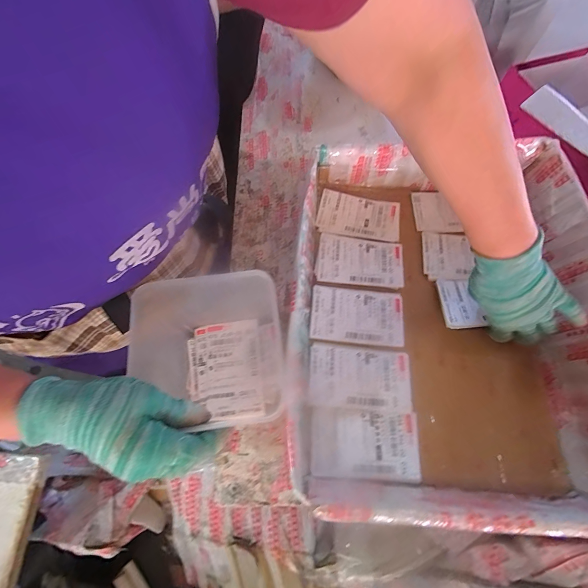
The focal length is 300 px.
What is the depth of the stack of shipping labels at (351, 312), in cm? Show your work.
Endpoints: (310, 312), (403, 321)
True size ≈ 13.5 cm
Size in pixels = √((403 − 310)² + (321 − 312)²) = 93 px
Depth = focal length × true size / size in pixels = 300 × 13.5 / 93 = 43.5 cm
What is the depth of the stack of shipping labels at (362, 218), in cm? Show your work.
Endpoints: (318, 209), (399, 222)
True size ≈ 13.9 cm
Size in pixels = √((399 − 318)² + (222 − 209)²) = 82 px
Depth = focal length × true size / size in pixels = 300 × 13.9 / 82 = 50.9 cm
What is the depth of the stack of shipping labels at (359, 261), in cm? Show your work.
Endpoints: (316, 257), (403, 270)
True size ≈ 13.9 cm
Size in pixels = √((403 − 316)² + (270 − 257)²) = 88 px
Depth = focal length × true size / size in pixels = 300 × 13.9 / 88 = 47.4 cm
